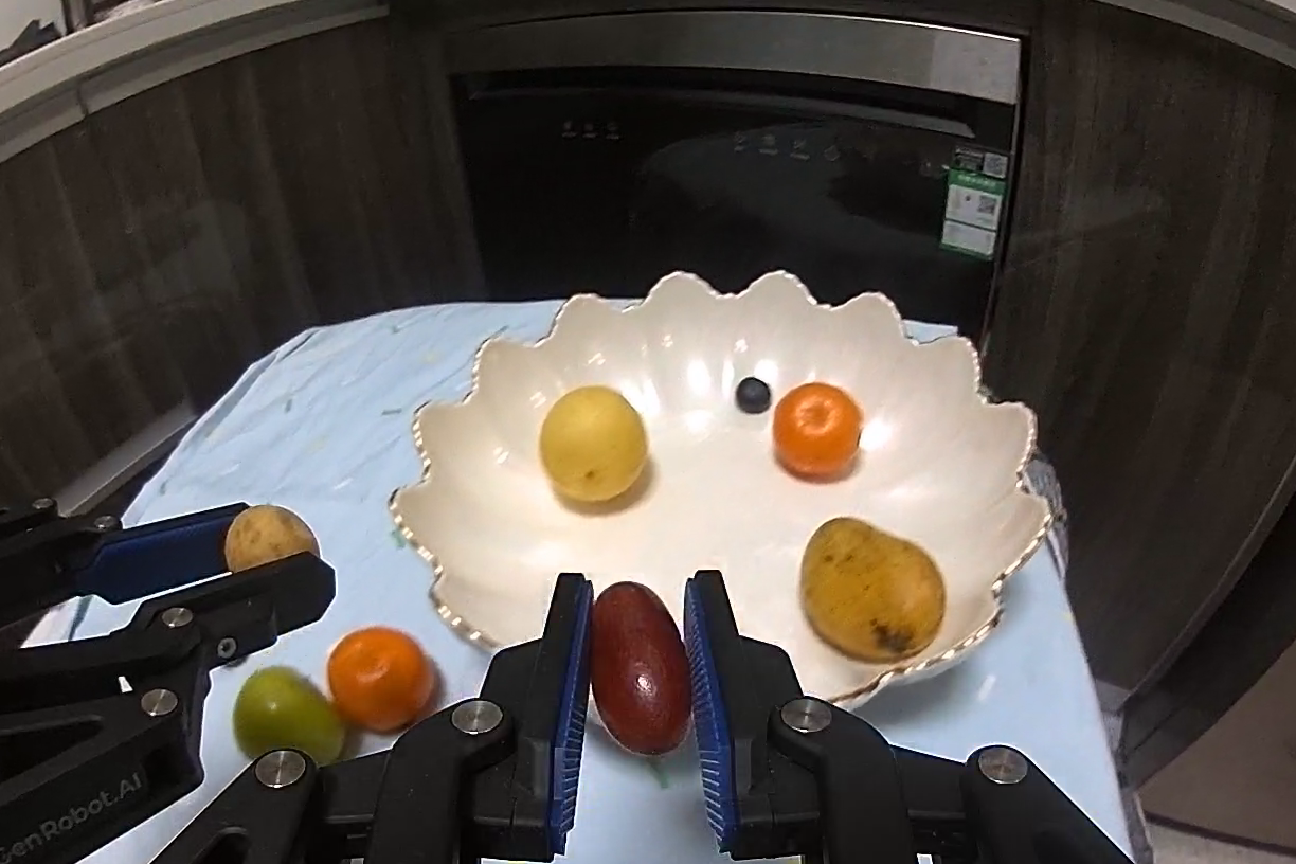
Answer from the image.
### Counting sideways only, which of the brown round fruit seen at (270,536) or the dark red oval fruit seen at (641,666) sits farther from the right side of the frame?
The brown round fruit.

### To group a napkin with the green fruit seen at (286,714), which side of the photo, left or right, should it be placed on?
Left.

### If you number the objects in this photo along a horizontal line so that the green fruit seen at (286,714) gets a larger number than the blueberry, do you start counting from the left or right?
Right.

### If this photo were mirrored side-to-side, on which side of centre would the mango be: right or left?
Left.

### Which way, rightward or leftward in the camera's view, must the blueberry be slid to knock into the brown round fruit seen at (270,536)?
Leftward.

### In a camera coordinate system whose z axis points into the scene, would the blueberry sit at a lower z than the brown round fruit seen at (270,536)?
No.

